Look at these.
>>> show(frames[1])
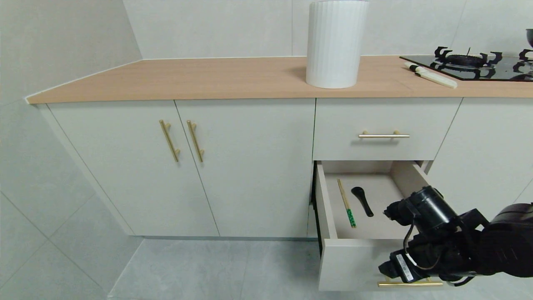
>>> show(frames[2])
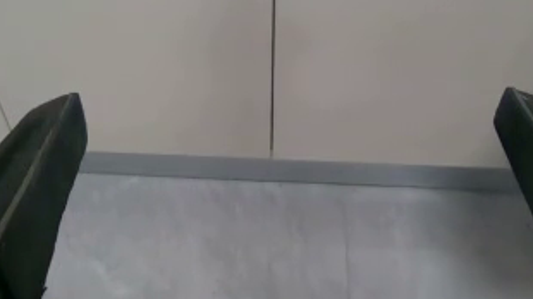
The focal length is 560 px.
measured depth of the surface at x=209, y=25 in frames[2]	707 mm
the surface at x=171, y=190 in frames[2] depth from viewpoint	960 mm
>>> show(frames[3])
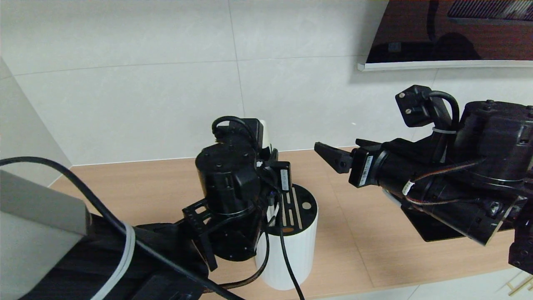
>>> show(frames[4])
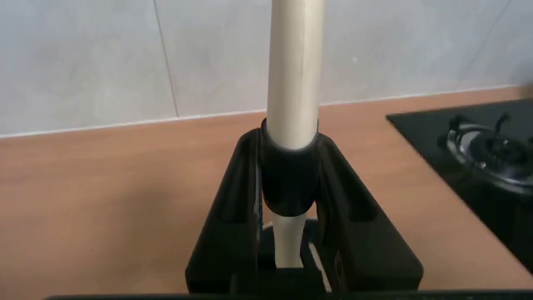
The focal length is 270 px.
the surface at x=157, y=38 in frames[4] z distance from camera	503 mm
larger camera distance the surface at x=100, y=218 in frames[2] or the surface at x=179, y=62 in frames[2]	the surface at x=100, y=218 in frames[2]
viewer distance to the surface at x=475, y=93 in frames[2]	778 mm
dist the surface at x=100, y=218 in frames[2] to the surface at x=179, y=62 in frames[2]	328 mm
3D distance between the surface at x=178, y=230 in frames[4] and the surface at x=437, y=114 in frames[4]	681 mm
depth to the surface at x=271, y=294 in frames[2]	839 mm
